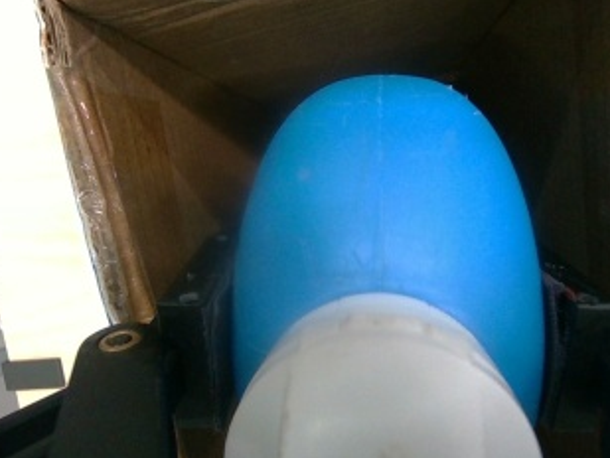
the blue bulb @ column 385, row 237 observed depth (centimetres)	7.0
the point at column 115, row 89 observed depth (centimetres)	8.4
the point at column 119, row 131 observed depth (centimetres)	8.4
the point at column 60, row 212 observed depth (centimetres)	28.6
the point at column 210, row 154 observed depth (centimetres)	12.6
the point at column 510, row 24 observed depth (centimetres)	9.7
